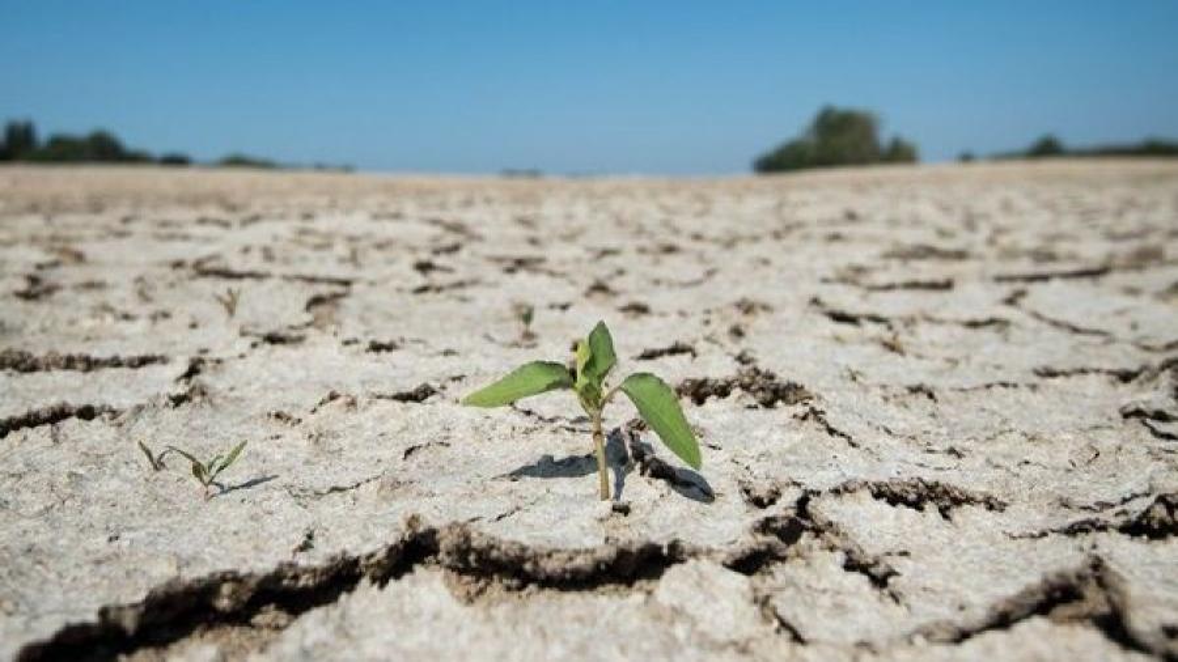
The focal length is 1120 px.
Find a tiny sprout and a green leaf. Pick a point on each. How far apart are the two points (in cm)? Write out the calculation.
Tiny sprout: pixel (598, 395), depth ≈ 41.2 cm
Green leaf: pixel (521, 385), depth ≈ 39.1 cm
Offset across the image ≈ 2.8 cm
Depth offset = 41.2 - 39.1 = 2.1 cm
Distance = sqrt(offset across the image^2 + depth offset^2) = sqrt(2.8^2 + 2.1^2) = 3.5 cm
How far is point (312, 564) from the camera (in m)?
0.37
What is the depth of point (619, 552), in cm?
37.6
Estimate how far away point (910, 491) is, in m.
0.43
